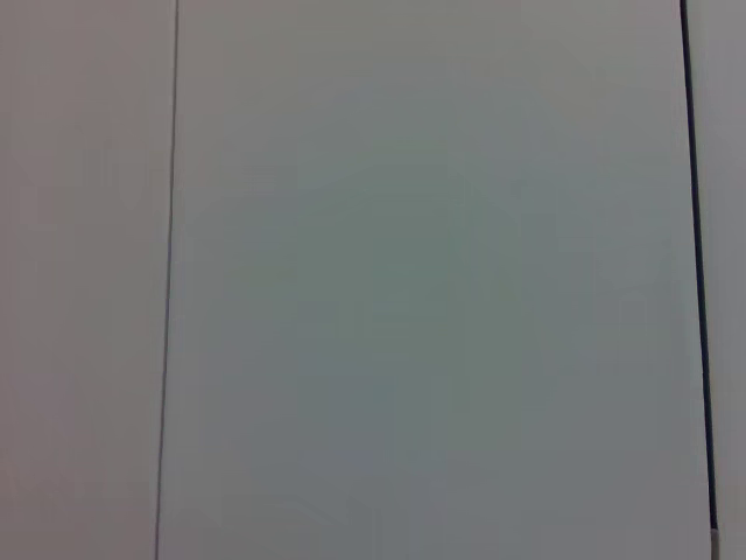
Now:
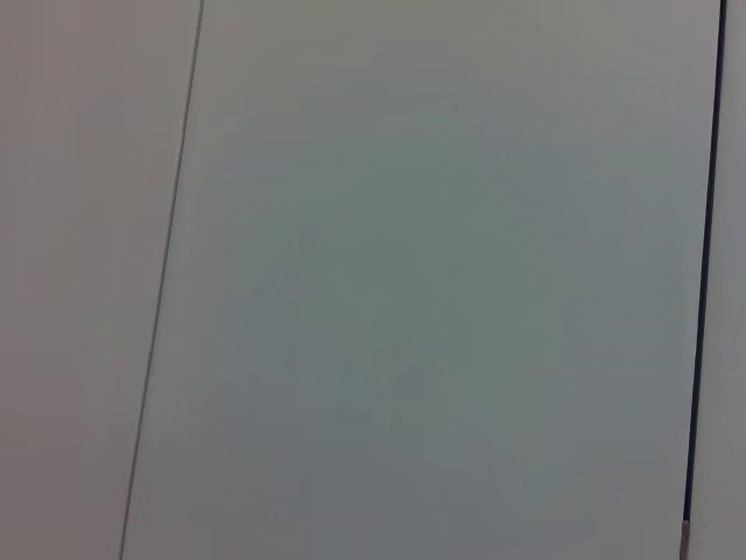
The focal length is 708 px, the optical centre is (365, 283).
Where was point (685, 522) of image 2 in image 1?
[714, 529]
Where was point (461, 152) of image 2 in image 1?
[445, 184]
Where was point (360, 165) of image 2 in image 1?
[349, 207]
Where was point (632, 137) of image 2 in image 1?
[611, 151]
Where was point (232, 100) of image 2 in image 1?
[217, 158]
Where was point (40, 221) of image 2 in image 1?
[42, 297]
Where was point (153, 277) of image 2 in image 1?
[158, 340]
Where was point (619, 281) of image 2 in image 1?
[617, 294]
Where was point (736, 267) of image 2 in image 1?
[730, 268]
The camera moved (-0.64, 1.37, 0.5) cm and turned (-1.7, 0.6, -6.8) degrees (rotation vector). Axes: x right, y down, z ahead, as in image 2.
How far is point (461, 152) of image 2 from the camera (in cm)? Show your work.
In image 1: (445, 184)
Lens distortion: small
Without the rotation = (445, 184) rotated by (1.7, -0.6, 6.8) degrees = (450, 172)
Disparity in y = 172 − 152 = 20 px
Pixels from centre = 172 − 283 = -111 px
Depth = (focal length × move down − pixels from centre × move ahead) / disparity = (708 × 1.37 − (-111) × 0.5) / 20 = (969.96 − (-55.5)) / 20 = 1025.46 / 20 = 51.3 cm
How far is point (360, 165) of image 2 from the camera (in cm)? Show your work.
In image 1: (349, 207)
Lens distortion: small
Without the rotation = (349, 207) rotated by (1.7, -0.6, 6.8) degrees = (352, 184)
Disparity in y = 184 − 165 = 19 px
Pixels from centre = 184 − 283 = -99 px
Depth = (focal length × move down − pixels from centre × move ahead) / disparity = (708 × 1.37 − (-99) × 0.5) / 19 = (969.96 − (-49.5)) / 19 = 1019.46 / 19 = 53.7 cm
